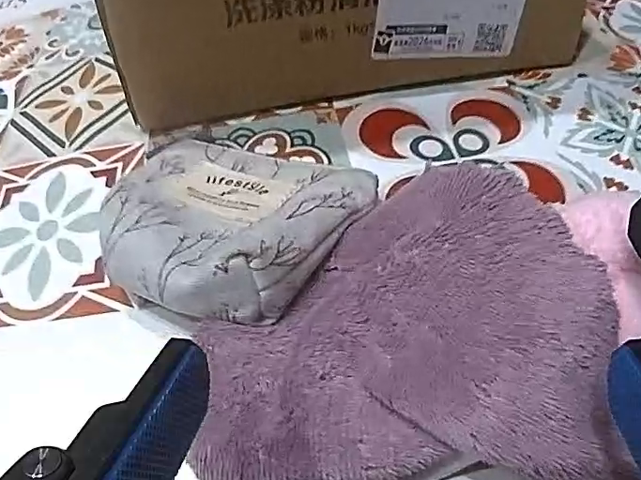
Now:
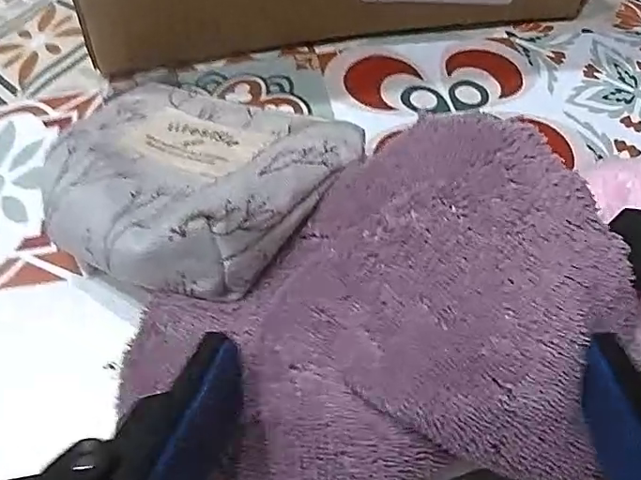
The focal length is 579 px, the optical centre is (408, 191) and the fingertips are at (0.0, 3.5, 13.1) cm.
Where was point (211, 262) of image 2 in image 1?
[249, 293]
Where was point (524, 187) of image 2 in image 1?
[502, 223]
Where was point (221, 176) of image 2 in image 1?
[254, 221]
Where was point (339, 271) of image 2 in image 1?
[358, 299]
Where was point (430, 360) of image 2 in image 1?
[429, 369]
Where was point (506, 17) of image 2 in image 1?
[506, 67]
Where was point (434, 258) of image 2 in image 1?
[431, 286]
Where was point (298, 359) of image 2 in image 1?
[327, 371]
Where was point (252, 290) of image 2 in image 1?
[284, 315]
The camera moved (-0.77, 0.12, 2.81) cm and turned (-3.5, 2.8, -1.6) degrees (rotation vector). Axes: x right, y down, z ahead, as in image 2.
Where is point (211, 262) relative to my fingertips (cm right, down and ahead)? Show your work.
Same point in image 1: (249, 293)
Lens distortion: small
Without the rotation = (249, 293) rotated by (3.5, -2.8, 1.6) degrees = (217, 253)
Shift in y = 253 - 262 = -9 px, too small to triangulate
Estimated depth: about 13.2 cm
Right of the camera: about -4.7 cm
Down from the camera: about 1.7 cm
Offset = (right, down, depth) - fingertips = (-4.7, 1.7, 13.2) - (0.0, 3.5, 13.1) = (-4.7, -1.8, 0.1) cm
Between the fingers? maybe
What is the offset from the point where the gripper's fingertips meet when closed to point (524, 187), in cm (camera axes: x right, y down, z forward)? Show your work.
Same point in image 1: (502, 223)
Lens distortion: small
Without the rotation = (502, 223) rotated by (3.5, -2.8, 1.6) degrees = (473, 190)
Shift in x = 473 - 524 = -51 px
Pixels from centre = 473 - 408 = 65 px
Depth = (focal length * move right - pixels from centre * move ahead) / shift = (579 * (-0.77) - 65 * 2.81) / (-51) = (-445.83 - 182.65) / (-51) = -628.48 / (-51) = 12.3 cm
Right of the camera = (x - centre x) * depth / focal length = (524 - 408) * 12.3 / 579 = 2.5 cm
Down from the camera = (y - centre y) * depth / focal length = (187 - 191) * 12.3 / 579 = -0.1 cm
Offset = (right, down, depth) - fingertips = (2.5, -0.1, 12.3) - (0.0, 3.5, 13.1) = (2.5, -3.6, -0.8) cm
Between the fingers? no
